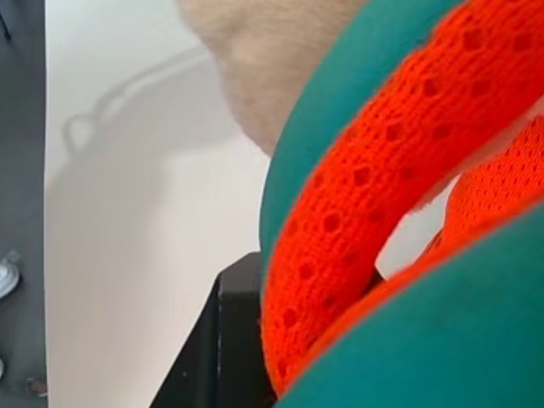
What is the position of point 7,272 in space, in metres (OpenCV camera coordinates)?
(-0.501, 0.129, 1.142)

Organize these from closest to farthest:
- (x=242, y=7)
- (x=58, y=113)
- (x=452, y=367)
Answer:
(x=452, y=367)
(x=242, y=7)
(x=58, y=113)

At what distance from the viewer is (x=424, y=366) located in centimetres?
5.5

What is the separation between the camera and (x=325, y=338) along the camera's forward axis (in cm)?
6.0

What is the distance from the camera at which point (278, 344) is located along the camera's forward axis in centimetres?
6.3

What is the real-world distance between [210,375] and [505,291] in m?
0.032

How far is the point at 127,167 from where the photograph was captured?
0.393 m

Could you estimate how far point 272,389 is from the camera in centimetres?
6.4

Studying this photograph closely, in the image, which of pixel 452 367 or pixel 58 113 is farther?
pixel 58 113

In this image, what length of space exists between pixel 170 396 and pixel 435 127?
41 millimetres

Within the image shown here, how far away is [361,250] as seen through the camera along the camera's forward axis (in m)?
0.061

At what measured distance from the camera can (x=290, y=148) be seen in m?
0.063

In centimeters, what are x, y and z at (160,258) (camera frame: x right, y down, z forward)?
(-6.3, 3.1, 34.5)

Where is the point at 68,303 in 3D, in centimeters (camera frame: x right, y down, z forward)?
(-11.1, 5.5, 33.2)

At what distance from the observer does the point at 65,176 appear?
395 mm

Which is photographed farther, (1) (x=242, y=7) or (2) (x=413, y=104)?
(1) (x=242, y=7)

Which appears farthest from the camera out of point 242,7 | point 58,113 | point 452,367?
point 58,113

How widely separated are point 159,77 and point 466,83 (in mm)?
410

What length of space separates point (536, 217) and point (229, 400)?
0.035 meters

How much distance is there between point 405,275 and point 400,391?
1.1 cm

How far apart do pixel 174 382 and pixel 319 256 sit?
0.024 metres

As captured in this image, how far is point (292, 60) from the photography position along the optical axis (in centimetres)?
8.2
